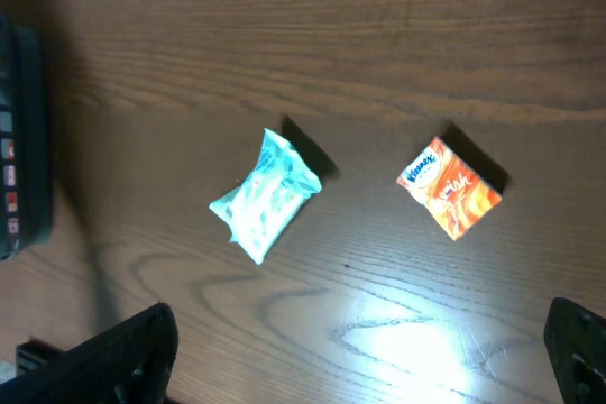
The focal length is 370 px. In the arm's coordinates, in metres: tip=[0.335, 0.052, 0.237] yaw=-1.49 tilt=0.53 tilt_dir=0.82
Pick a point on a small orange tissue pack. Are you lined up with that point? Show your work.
Small orange tissue pack: pixel (441, 181)
Going straight down, the gripper lands at: (453, 232)
Offset right in the image ≈ -0.011 m
Offset up in the image ≈ 0.042 m
Image right, in the arm's axes = (cos(yaw), sin(yaw)) = (cos(-1.49), sin(-1.49)) = (0.081, -0.997)
Image up, in the arm's axes = (-sin(yaw), cos(yaw)) = (0.997, 0.081)
Move = offset right × image right + offset up × image up = -0.011 × (0.081, -0.997) + 0.042 × (0.997, 0.081) = (0.041, 0.014) m
New position = tip + move = (0.335, 0.052) + (0.041, 0.014) = (0.376, 0.066) m
Length of the move = √(0.041² + 0.014²) = 0.043 m
Lined up (within 0.02 m)? 0.043 ≥ 0.02, so no
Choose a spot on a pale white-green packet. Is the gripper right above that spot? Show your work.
Pale white-green packet: pixel (257, 208)
Going straight down, the gripper lands at: (453, 232)
Offset right in the image ≈ -0.194 m
Offset up in the image ≈ 0.014 m
Image right, in the arm's axes = (cos(yaw), sin(yaw)) = (cos(-1.49), sin(-1.49)) = (0.081, -0.997)
Image up, in the arm's axes = (-sin(yaw), cos(yaw)) = (0.997, 0.081)
Move = offset right × image right + offset up × image up = -0.194 × (0.081, -0.997) + 0.014 × (0.997, 0.081) = (-0.002, 0.195) m
New position = tip + move = (0.335, 0.052) + (-0.002, 0.195) = (0.333, 0.247) m
Length of the move = √((-0.002)² + 0.195²) = 0.195 m
Lined up (within 0.02 m)? 0.195 ≥ 0.02, so no
